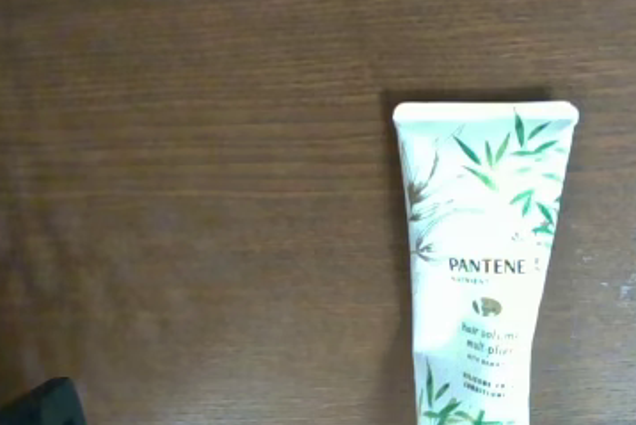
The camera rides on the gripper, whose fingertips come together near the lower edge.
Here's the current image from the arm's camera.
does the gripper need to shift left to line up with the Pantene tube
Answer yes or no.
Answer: no
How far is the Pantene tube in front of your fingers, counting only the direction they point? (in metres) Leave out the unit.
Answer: 0.15
